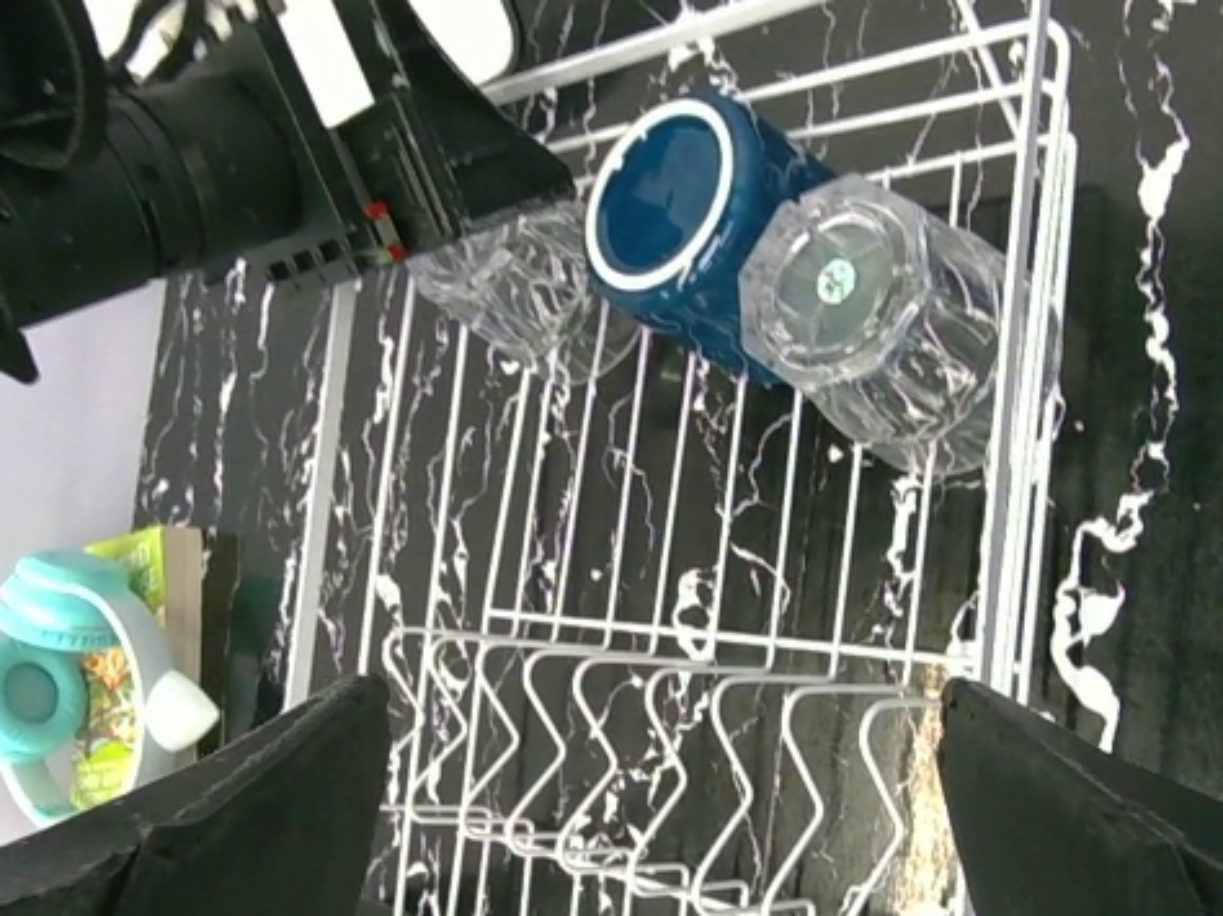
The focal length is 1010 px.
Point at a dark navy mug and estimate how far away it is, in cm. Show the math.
Location: (695, 181)
Endpoints: (660, 331), (765, 121)
Size in pixels = √((765 − 660)² + (331 − 121)²) = 235 px
Actual size ≈ 8.1 cm
Depth = focal length × actual size ÷ size in pixels = 1010 × 8.1 ÷ 235 = 34.8 cm
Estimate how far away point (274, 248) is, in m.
0.376
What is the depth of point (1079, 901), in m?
0.097
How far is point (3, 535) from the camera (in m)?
0.730
